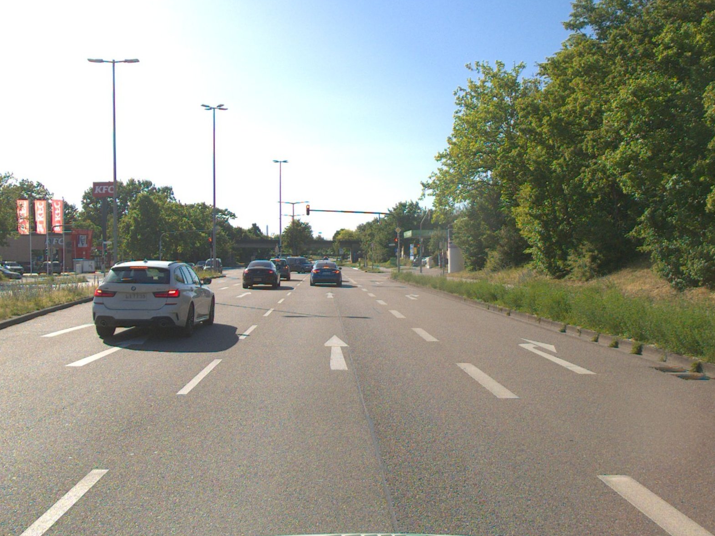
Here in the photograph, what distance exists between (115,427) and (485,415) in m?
3.55

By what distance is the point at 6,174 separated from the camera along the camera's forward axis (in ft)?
193

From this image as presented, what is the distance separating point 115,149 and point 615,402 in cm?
2988

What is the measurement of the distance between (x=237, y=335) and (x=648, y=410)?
29.4ft

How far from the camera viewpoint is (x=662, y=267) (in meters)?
22.7

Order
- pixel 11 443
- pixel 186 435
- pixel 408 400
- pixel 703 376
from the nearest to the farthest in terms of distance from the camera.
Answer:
pixel 11 443 < pixel 186 435 < pixel 408 400 < pixel 703 376

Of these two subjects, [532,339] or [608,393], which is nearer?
[608,393]

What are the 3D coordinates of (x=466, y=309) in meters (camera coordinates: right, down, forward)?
(3.54, 1.29, 23.97)

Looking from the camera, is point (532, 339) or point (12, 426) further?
point (532, 339)

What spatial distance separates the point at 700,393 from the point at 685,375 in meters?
1.65

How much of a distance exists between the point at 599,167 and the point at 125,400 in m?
17.9

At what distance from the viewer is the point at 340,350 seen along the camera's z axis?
12.5 metres

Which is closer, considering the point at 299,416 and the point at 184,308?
the point at 299,416

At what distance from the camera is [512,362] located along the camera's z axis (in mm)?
11407

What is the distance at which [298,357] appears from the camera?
37.9 feet

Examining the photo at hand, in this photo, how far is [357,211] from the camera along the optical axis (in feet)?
210

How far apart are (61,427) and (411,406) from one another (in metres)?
3.45

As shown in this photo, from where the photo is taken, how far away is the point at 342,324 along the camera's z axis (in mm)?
17492

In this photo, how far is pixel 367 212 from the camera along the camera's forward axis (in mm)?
63915

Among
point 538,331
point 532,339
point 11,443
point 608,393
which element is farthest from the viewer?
point 538,331

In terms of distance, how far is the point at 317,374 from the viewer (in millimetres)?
9889

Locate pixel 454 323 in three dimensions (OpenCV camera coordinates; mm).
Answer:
(2433, 1329, 18530)

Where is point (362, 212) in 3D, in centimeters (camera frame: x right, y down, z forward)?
(43, -466, 6392)
